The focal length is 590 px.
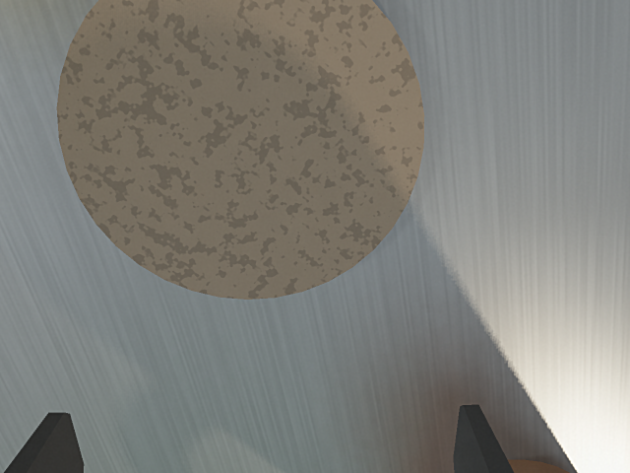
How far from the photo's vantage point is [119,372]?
0.618 ft

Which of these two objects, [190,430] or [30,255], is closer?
[30,255]

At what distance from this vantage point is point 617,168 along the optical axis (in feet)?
0.536

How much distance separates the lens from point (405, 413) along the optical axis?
199mm

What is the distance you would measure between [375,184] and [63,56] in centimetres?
8.6

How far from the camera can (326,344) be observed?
0.186 metres

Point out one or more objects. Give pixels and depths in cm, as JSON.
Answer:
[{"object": "coaster", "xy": [241, 137], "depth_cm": 15.3}]

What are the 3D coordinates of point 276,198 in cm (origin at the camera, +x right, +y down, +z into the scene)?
(-1.1, -1.0, 16.0)

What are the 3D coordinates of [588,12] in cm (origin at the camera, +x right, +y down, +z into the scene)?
(6.7, -5.5, 14.6)

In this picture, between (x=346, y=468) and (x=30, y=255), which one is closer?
(x=30, y=255)

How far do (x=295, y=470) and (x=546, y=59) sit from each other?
15.5 centimetres

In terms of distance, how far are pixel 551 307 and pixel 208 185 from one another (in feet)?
0.362

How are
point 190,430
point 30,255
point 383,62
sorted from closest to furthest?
1. point 383,62
2. point 30,255
3. point 190,430

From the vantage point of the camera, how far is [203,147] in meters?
0.154

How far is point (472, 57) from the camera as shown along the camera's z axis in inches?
5.89

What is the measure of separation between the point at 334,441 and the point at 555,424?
7.6 cm

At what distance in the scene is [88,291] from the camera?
176mm

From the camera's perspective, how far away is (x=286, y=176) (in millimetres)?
158
